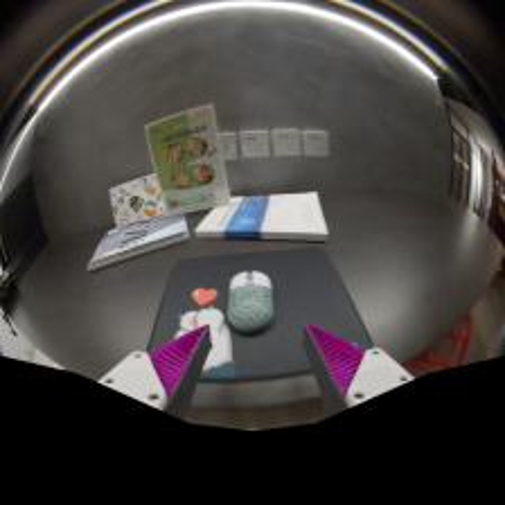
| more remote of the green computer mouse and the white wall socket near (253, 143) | the white wall socket |
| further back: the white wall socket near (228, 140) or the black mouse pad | the white wall socket |
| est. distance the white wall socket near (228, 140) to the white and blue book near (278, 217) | 304 mm |
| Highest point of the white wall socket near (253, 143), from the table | 231 mm |
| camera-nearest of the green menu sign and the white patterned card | the green menu sign |
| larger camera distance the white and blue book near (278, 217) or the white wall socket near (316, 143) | the white wall socket |
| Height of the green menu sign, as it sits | 306 mm |
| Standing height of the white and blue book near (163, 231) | 26 mm |
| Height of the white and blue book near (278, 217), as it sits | 36 mm |
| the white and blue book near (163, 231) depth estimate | 489 mm |
